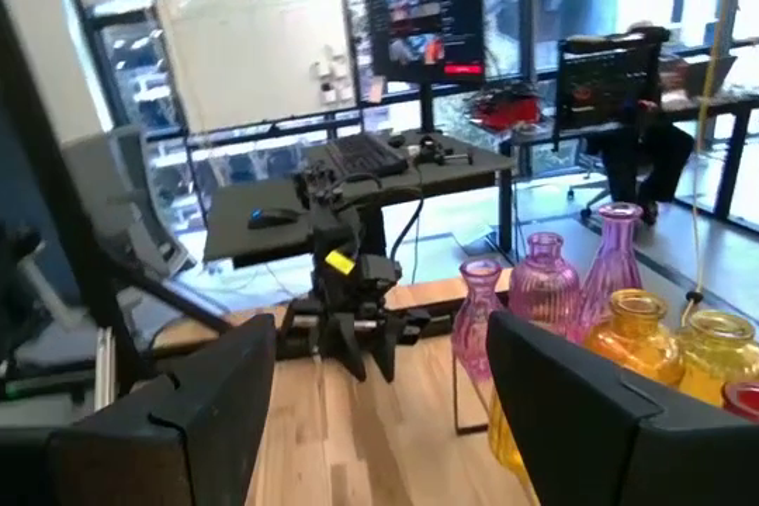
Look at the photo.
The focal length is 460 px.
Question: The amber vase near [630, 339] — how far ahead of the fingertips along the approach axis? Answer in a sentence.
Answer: In the pointing direction, the distance still to close between the jaws and the amber vase near [630, 339] is 0.171 m.

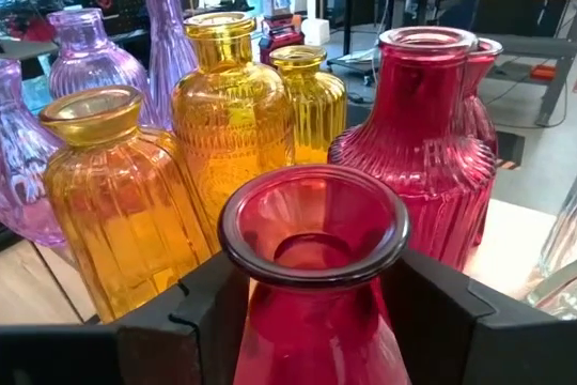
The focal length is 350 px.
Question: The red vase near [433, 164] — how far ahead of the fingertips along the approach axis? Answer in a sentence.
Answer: In the pointing direction, the distance still to close between the jaws and the red vase near [433, 164] is 0.013 m.

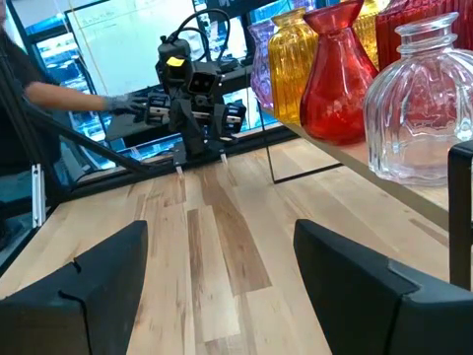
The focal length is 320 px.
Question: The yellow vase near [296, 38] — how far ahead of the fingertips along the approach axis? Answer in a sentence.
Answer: In the pointing direction, the distance still to close between the jaws and the yellow vase near [296, 38] is 0.246 m.

